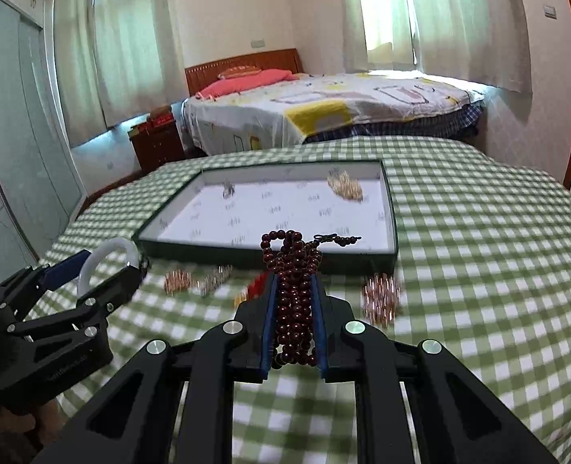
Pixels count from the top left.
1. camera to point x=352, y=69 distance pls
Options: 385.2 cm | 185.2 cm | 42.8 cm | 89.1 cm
185.2 cm
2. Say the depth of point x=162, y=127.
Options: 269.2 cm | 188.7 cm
188.7 cm
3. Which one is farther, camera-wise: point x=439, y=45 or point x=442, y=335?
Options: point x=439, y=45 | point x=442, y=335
point x=439, y=45
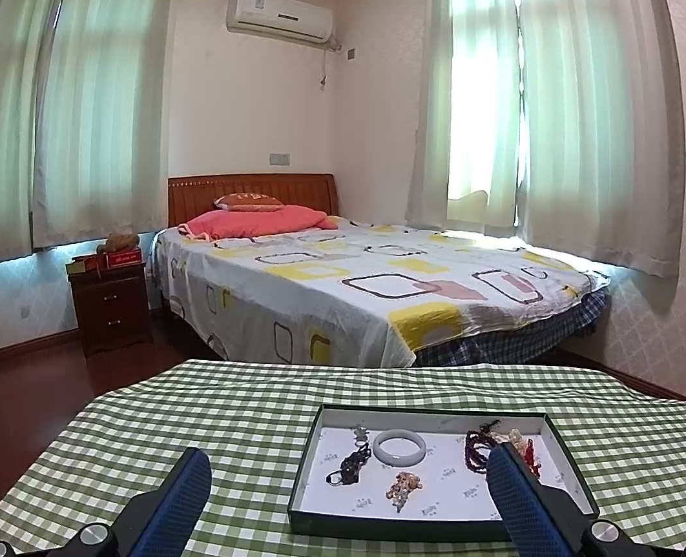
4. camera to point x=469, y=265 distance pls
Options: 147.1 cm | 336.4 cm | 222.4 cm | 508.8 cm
147.1 cm
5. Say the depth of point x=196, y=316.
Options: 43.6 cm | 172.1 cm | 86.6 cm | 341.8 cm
172.1 cm
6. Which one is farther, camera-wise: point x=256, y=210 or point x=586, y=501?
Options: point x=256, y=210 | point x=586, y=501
point x=256, y=210
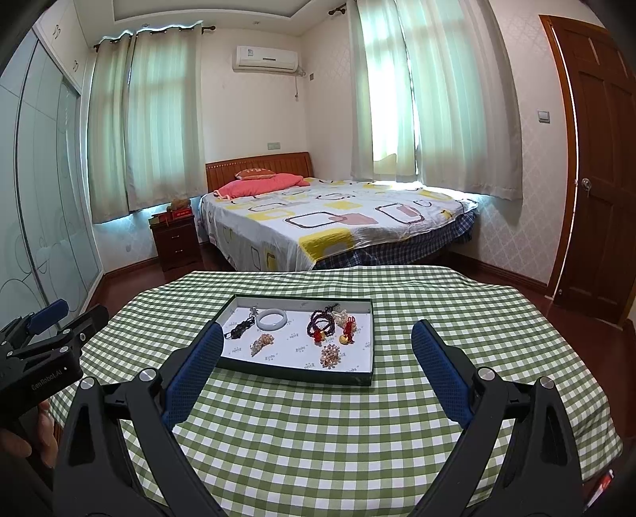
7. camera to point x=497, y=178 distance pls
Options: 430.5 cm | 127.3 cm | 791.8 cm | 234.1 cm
127.3 cm
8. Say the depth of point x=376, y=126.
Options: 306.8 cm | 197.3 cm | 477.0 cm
197.3 cm
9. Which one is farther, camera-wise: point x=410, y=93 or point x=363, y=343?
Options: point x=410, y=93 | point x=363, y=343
point x=410, y=93
